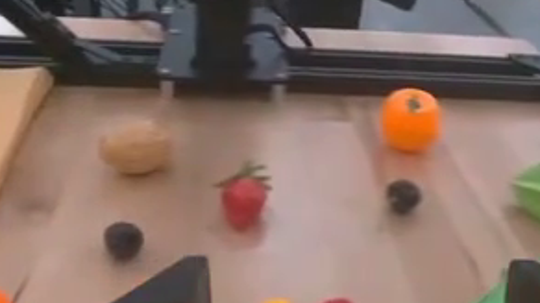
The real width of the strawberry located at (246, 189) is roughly 3.5 centimetres.
